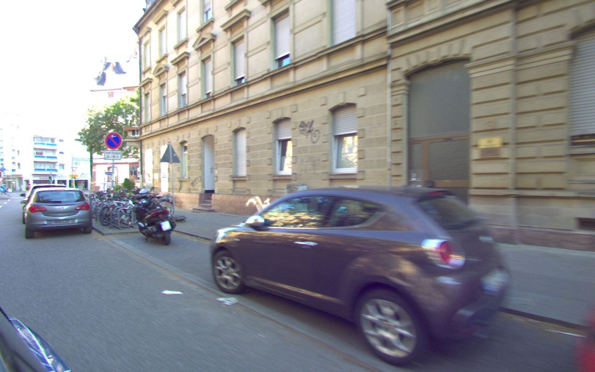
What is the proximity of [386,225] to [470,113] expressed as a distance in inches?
180

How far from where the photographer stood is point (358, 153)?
9344 millimetres

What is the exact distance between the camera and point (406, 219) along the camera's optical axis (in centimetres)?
271

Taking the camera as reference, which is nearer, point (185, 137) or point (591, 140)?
point (591, 140)

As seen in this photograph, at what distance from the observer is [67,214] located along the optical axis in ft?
31.5

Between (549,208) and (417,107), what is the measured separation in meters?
3.69

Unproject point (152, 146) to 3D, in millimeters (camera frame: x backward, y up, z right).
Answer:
(-21405, 2558, -9770)

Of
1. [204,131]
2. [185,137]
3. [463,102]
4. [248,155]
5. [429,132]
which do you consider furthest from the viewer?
[185,137]

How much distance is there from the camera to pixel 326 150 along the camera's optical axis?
10.3 meters

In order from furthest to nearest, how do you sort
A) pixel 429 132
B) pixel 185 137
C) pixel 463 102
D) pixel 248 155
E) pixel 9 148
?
pixel 9 148
pixel 185 137
pixel 248 155
pixel 429 132
pixel 463 102

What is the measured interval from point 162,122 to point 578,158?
2002 cm

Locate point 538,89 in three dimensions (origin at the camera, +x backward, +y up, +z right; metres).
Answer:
(-6.26, 1.81, 4.65)

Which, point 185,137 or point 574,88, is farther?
point 185,137

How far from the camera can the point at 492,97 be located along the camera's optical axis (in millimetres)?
6702

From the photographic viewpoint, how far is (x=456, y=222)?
270cm

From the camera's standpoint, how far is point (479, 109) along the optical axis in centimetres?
684

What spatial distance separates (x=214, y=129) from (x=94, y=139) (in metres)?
29.2

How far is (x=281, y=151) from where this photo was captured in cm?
1243

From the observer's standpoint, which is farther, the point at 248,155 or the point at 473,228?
the point at 248,155

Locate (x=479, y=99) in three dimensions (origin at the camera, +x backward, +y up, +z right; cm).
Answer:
(-688, 179, 387)

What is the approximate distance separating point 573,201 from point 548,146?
1.06 metres

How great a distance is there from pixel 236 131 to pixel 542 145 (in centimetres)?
1107

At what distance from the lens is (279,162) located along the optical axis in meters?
12.4
